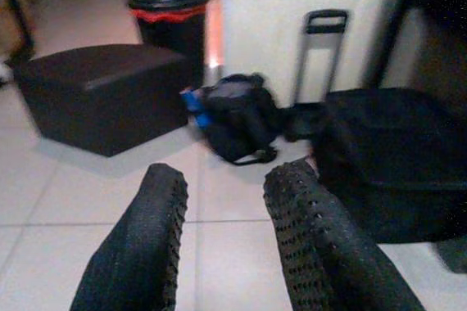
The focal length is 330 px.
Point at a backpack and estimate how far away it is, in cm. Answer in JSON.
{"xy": [243, 126], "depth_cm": 106.2}
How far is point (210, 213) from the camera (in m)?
1.028
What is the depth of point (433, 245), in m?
0.908
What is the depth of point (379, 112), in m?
1.002
